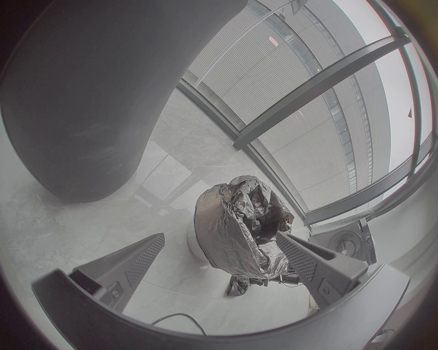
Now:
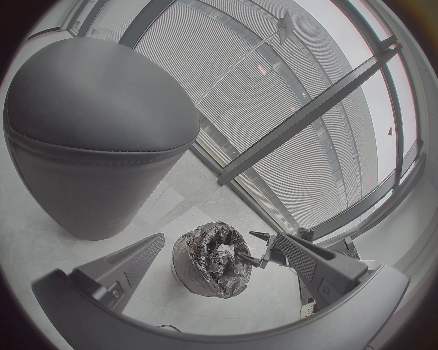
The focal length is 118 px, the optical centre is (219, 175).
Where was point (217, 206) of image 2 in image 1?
[235, 170]
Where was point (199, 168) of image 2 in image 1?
[213, 129]
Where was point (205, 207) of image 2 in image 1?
[222, 170]
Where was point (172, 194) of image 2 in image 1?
[185, 151]
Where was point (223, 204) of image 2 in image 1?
[241, 169]
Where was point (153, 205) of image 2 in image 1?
[162, 162]
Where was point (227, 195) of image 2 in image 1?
[245, 160]
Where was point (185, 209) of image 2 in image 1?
[200, 169]
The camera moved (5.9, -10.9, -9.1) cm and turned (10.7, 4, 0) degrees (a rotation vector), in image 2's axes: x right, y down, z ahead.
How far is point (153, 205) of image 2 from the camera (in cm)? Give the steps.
Match in image 1: (162, 162)
Lens distortion: too large to triangulate
Depth ≈ 47.6 cm
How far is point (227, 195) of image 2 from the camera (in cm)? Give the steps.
Match in image 1: (245, 160)
Lens distortion: small
Without the rotation = (245, 160) rotated by (-10.7, -4, 0) degrees = (236, 182)
Disparity in y = 182 - 195 = -13 px
Pixels from centre = 182 - 175 = 7 px
Depth = (focal length × move down - pixels from centre × move ahead) / disparity = (118 × (-10.9) - 7 × (-9.1)) / (-13) = (-1286.2 - (-63.7)) / (-13) = -1222.5 / (-13) = 94.0 cm
